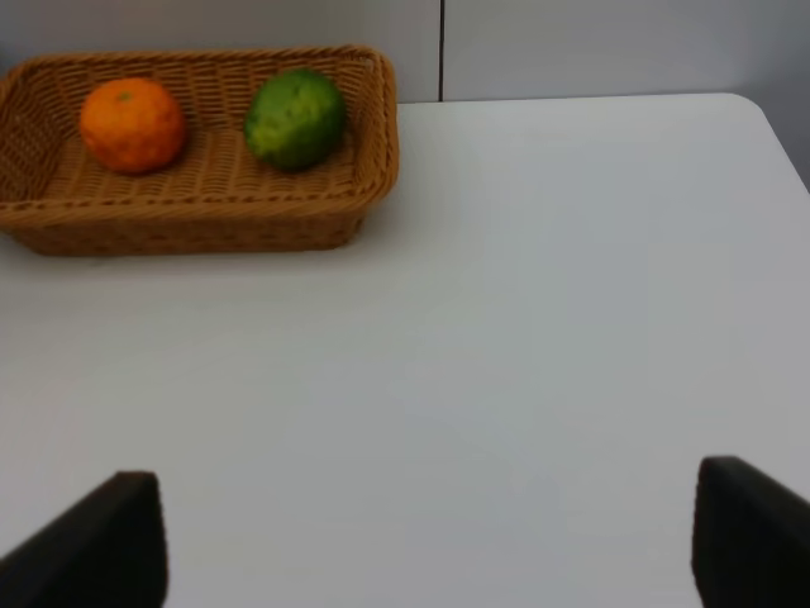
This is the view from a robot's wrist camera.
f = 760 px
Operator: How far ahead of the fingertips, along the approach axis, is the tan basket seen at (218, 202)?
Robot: approx. 0.382 metres
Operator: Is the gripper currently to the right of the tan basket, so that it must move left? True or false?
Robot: true
